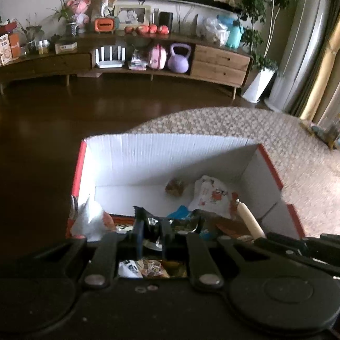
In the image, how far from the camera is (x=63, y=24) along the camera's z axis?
121.7cm

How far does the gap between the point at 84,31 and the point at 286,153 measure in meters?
1.796

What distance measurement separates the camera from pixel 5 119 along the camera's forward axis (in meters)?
1.147

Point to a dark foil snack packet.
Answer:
(157, 222)

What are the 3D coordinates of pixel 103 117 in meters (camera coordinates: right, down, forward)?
(-0.452, -0.369, 1.260)

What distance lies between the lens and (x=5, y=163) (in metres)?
0.898

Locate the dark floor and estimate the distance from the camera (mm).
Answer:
(14,157), 938 mm

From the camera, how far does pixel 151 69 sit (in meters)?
1.494

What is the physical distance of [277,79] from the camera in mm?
1580

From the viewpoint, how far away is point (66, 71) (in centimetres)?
138.8

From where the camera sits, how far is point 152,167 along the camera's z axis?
30.5cm

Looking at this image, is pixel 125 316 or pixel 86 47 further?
pixel 86 47

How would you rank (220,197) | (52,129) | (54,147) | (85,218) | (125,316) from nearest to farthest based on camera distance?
(125,316) < (85,218) < (220,197) < (54,147) < (52,129)

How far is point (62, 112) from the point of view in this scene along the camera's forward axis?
4.119 feet

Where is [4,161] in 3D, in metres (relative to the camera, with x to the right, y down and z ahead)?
(-1.039, -0.070, 0.906)

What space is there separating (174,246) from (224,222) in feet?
0.639

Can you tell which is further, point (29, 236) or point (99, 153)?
point (29, 236)

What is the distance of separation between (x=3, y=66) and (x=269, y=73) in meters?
2.518

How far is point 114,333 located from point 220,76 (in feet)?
5.853
